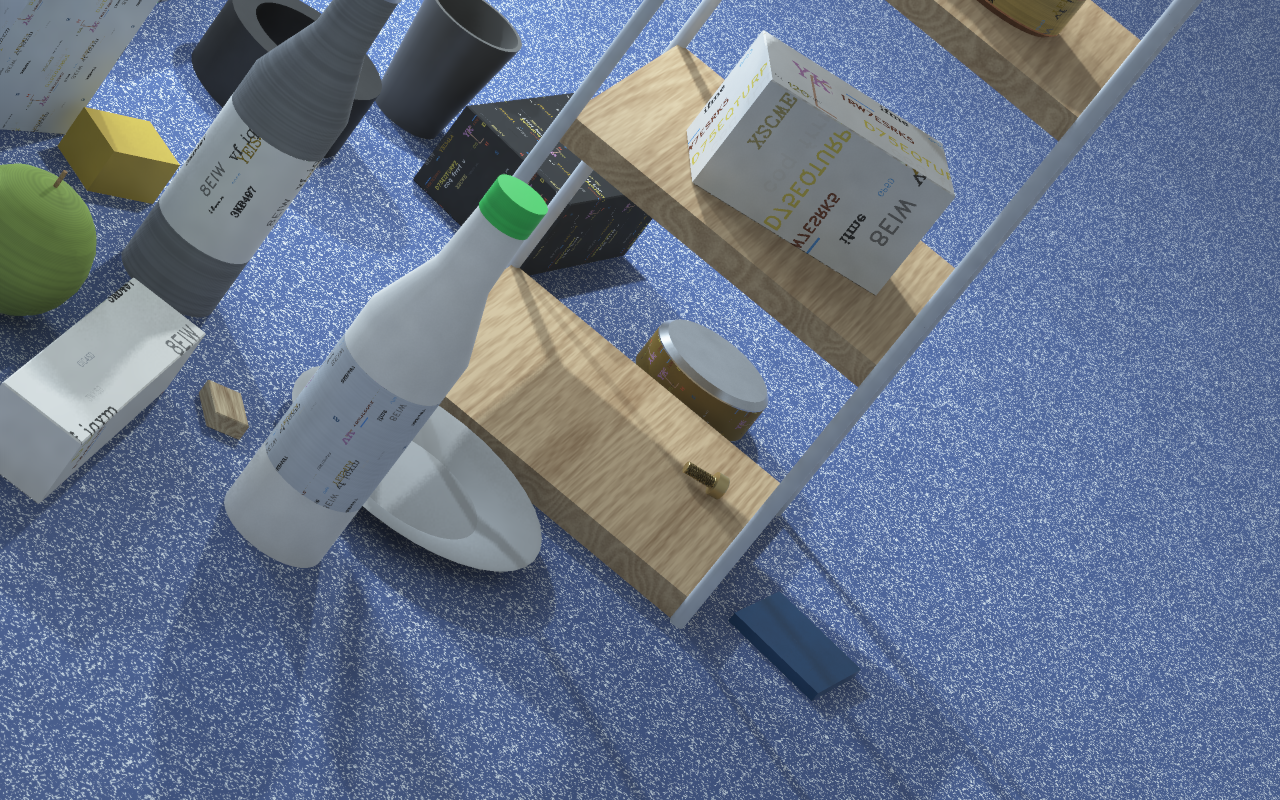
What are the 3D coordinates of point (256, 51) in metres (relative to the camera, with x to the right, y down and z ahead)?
(-0.234, -0.213, 2.345)

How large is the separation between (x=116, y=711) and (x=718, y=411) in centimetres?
71.2

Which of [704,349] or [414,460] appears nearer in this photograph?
[414,460]

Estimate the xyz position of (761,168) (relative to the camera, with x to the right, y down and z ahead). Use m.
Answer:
(0.068, -0.130, 2.157)

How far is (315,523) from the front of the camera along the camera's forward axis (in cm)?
195.8

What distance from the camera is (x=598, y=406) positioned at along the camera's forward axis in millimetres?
2314

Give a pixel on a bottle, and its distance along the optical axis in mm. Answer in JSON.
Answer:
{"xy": [378, 387], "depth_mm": 1921}

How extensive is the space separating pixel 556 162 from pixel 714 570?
38.2 centimetres

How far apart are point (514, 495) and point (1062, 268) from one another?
3.485ft

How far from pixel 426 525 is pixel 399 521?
34 millimetres

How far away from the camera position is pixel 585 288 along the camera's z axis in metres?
2.49

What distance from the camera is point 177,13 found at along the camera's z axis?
2.43 metres

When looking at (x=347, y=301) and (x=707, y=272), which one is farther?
(x=707, y=272)

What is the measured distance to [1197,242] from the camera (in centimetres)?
341.7

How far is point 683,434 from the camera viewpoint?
2.36 meters

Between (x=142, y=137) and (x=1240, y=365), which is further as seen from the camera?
(x=1240, y=365)

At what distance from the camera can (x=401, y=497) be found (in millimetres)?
2095

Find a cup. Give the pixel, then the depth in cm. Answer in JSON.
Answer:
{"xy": [445, 63], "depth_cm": 247.9}

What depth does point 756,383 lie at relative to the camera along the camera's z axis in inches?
96.17
